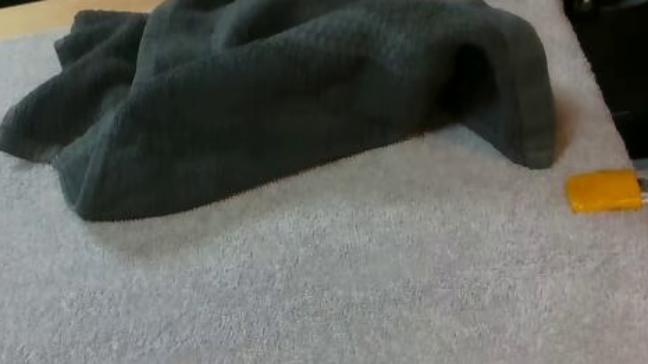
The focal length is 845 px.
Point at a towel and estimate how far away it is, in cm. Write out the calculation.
Location: (278, 85)
Opposite edges: (1, 121), (543, 53)
Apparent size = sqrt((543 - 1)**2 + (121 - 53)**2) = 546 px
True size ~ 34.4 cm
Distance = focal length * true size / apparent size = 845 * 34.4 / 546 = 53.2 cm
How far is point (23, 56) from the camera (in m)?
0.672
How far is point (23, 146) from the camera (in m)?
0.575
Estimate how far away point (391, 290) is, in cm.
43.5
